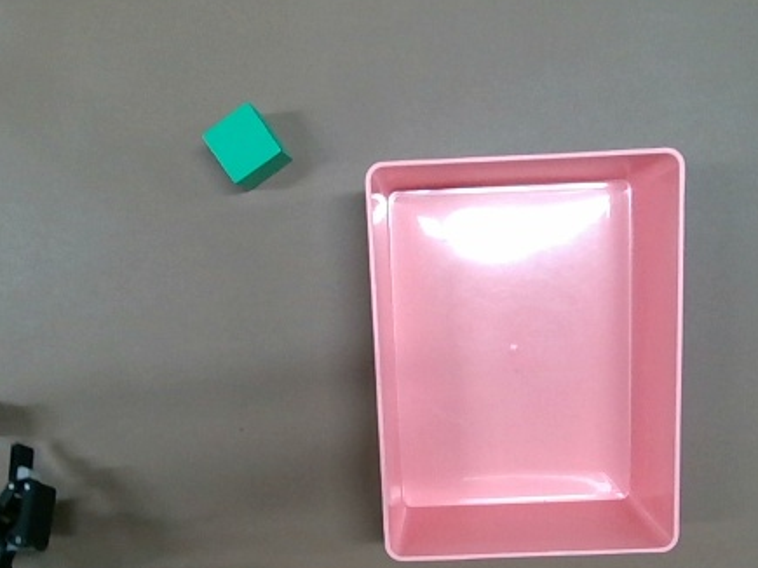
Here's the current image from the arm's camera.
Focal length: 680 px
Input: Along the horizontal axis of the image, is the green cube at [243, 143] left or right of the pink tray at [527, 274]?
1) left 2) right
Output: 1
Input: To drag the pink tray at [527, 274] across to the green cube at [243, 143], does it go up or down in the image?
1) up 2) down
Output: 1
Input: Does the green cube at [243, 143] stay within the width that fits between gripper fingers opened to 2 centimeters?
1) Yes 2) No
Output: 2
